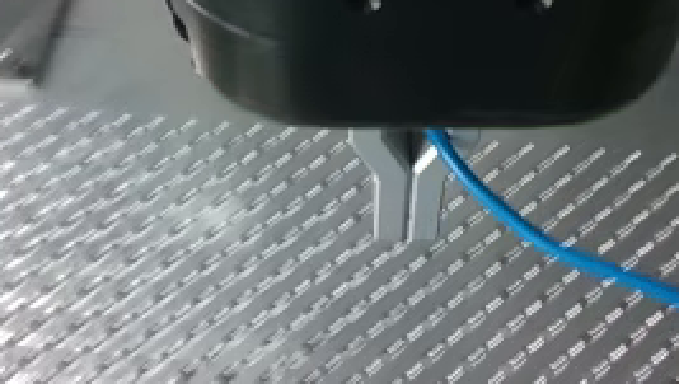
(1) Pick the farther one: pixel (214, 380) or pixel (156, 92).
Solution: Pixel (156, 92)
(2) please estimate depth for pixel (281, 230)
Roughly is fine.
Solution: ~0.42 m
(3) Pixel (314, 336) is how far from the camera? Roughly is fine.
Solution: ~0.39 m
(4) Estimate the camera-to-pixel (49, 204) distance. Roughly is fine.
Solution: ~0.44 m
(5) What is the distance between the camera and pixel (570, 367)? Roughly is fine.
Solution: ~0.38 m
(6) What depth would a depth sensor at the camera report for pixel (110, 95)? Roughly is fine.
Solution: ~0.48 m
